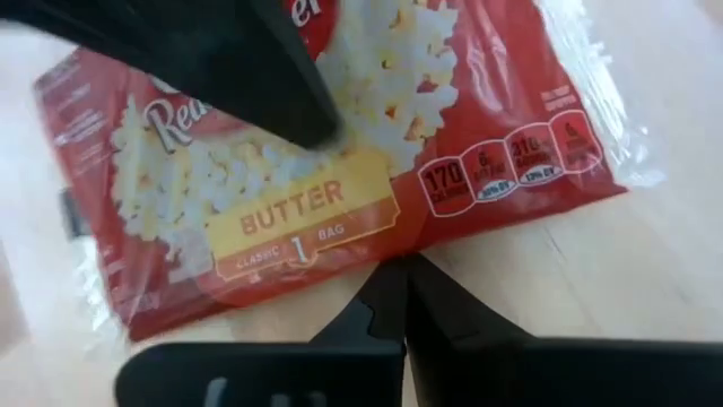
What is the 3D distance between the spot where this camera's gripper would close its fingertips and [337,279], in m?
0.024

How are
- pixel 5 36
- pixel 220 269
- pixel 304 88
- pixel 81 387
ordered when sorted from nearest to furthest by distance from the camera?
pixel 304 88 → pixel 220 269 → pixel 81 387 → pixel 5 36

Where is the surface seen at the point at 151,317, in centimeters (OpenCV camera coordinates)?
(-6.9, 3.5, 11.7)

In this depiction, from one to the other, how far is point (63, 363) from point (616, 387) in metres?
0.189

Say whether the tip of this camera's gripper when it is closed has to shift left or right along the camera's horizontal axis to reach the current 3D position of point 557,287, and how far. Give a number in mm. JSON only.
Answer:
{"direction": "right", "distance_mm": 44}

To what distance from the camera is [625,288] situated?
0.101 meters

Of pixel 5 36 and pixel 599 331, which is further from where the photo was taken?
pixel 5 36

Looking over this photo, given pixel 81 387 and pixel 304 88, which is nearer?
pixel 304 88

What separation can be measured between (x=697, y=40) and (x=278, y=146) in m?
0.122

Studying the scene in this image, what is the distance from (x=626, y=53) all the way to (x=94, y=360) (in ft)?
0.702

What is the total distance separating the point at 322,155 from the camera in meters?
0.103

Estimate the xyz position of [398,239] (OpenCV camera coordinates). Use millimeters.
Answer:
(9, 9, 98)

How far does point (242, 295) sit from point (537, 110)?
0.311 feet

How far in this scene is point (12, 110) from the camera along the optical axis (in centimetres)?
16.8

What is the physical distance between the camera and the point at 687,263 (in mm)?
98

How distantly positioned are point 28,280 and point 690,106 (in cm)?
24.8

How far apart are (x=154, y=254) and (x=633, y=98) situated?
0.503ft

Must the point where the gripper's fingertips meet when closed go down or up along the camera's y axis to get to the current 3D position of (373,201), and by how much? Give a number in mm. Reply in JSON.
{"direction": "up", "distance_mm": 20}

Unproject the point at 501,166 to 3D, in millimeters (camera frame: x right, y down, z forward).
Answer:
(33, -10, 90)

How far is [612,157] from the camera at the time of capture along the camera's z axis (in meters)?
0.105

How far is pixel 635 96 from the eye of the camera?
105mm

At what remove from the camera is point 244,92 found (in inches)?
3.44

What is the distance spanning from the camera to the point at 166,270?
0.116m

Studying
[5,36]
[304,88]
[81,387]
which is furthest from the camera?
[5,36]

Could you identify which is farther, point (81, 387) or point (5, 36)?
point (5, 36)

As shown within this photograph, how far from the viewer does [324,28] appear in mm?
102

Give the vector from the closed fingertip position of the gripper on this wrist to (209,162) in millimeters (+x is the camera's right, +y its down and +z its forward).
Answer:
(-59, -32, 4)
